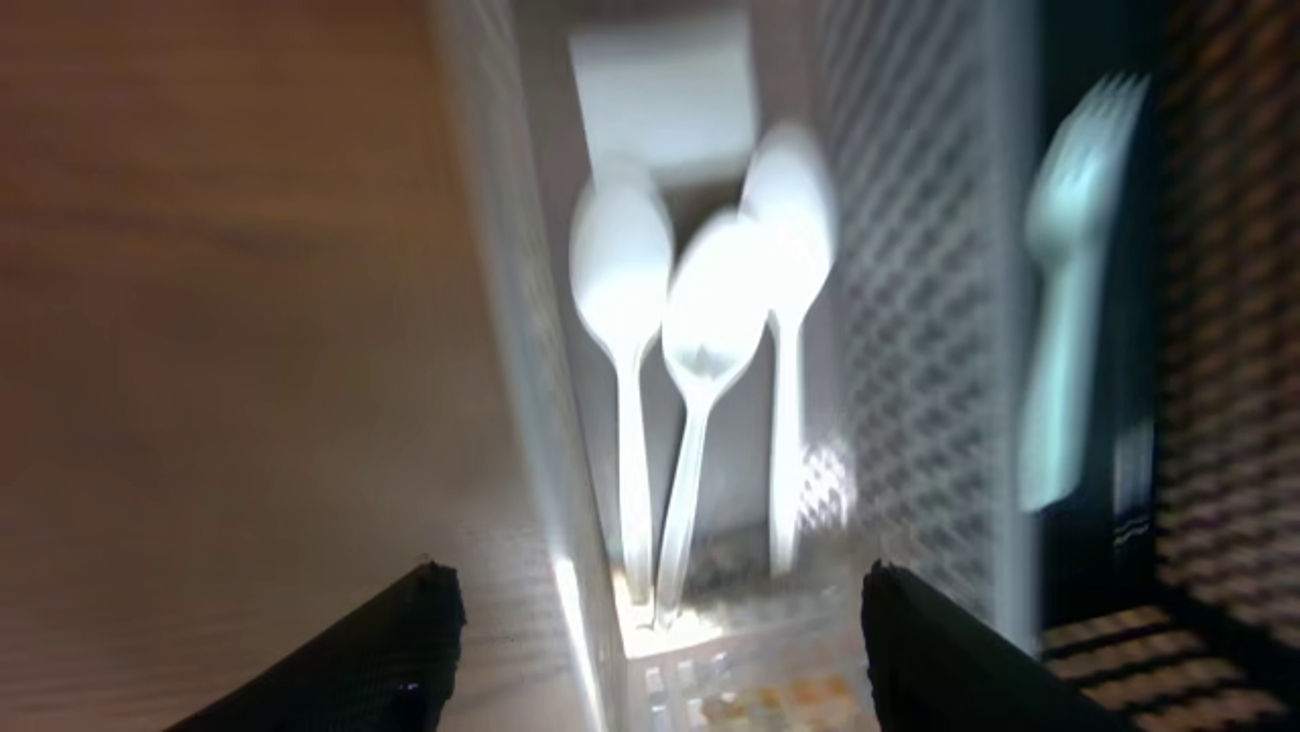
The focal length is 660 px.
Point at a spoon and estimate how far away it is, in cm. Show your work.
Location: (620, 251)
Endpoints: (621, 171), (621, 552)
Size in pixels = 552 - 171 = 381 px
Actual size: about 15.3 cm
Depth = focal length * actual size / size in pixels = 660 * 15.3 / 381 = 26.5 cm
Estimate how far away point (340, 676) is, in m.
0.068
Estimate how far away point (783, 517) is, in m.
0.284
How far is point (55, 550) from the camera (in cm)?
24.4
